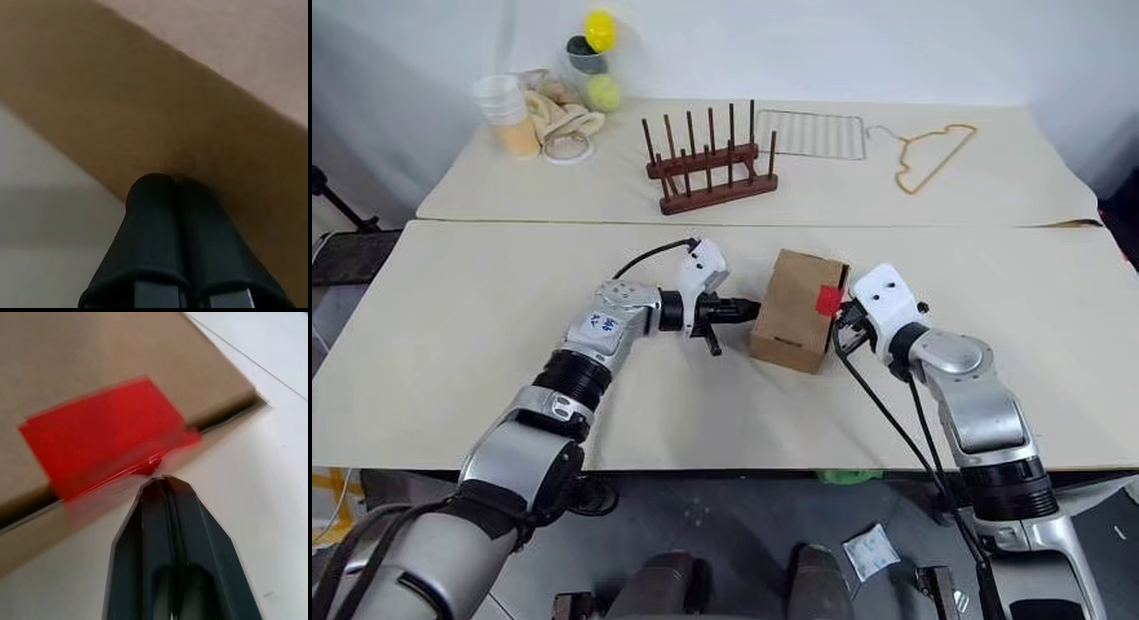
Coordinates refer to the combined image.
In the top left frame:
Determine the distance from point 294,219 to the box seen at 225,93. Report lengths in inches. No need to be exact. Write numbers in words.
one inch
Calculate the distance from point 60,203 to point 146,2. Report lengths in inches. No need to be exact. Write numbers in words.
two inches
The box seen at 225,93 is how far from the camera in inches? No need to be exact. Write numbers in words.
three inches
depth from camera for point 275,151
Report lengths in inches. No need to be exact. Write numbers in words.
three inches
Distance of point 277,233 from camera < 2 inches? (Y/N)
N
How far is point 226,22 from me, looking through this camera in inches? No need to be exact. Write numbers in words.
four inches
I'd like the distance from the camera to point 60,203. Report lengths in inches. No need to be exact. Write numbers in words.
five inches
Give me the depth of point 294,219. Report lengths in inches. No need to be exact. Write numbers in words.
three inches
